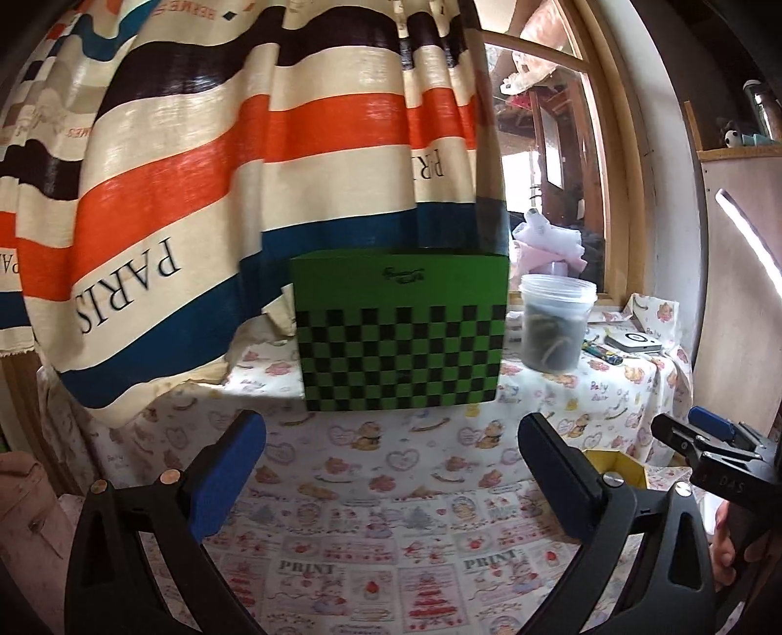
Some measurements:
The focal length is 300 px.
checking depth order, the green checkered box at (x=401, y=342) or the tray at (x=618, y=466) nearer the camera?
Pretty sure it's the green checkered box.

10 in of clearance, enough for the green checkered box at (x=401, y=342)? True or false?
true

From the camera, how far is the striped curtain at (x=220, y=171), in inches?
That's 9.0 in.

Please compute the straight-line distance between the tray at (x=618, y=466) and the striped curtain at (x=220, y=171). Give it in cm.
Around 57.4 cm.

